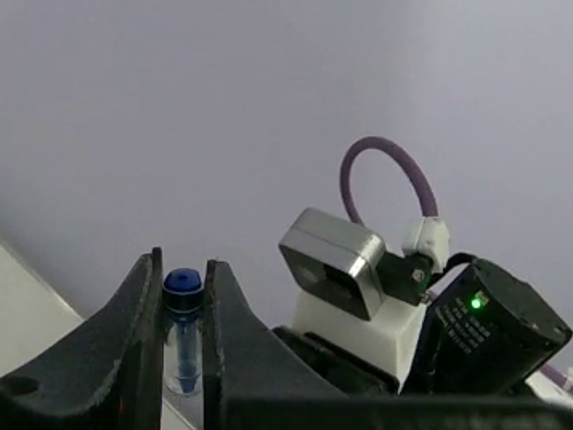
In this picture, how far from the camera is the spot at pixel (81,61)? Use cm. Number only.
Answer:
80.1
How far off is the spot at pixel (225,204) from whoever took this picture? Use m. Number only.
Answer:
0.831
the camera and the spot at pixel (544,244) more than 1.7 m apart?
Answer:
no
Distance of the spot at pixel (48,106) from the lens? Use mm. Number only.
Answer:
817
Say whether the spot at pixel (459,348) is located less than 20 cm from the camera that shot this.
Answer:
no
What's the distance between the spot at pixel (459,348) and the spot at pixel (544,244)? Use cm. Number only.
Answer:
54.5
